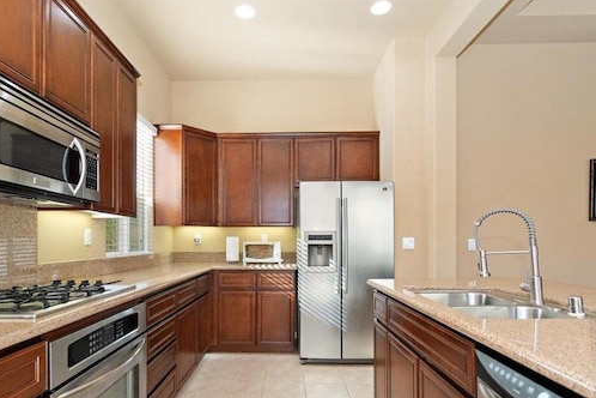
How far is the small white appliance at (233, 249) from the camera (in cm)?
433.2
